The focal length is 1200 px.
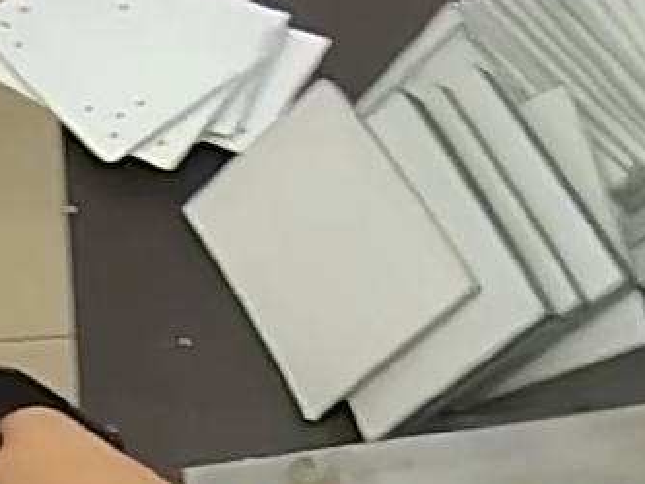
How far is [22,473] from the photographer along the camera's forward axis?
278 mm

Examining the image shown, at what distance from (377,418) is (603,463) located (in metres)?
0.080

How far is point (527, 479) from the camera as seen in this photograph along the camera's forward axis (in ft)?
1.411

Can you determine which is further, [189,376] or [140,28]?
[140,28]

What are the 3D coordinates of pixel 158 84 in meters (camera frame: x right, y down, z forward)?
(-0.073, -0.070, 0.527)

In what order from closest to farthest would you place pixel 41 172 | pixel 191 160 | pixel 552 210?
pixel 552 210, pixel 191 160, pixel 41 172

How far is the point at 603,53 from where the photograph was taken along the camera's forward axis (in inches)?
19.72

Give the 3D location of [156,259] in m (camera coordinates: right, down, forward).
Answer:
(-0.069, 0.007, 0.497)

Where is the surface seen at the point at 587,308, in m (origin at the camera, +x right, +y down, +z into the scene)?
(0.093, 0.023, 0.434)

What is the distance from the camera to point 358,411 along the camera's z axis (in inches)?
17.80

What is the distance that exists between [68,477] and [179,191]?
0.797 ft

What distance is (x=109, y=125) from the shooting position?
0.519 meters

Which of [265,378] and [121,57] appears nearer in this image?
[265,378]

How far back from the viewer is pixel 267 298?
1.580 ft

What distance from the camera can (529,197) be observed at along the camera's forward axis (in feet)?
1.500

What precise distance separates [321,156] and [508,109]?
7.6cm

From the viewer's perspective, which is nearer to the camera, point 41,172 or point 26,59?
point 26,59

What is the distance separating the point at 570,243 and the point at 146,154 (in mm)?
181

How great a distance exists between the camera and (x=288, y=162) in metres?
0.487

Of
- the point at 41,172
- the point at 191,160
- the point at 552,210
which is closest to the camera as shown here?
the point at 552,210

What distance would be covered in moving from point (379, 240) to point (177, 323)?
0.293 ft

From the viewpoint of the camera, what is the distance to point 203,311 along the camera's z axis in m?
0.487
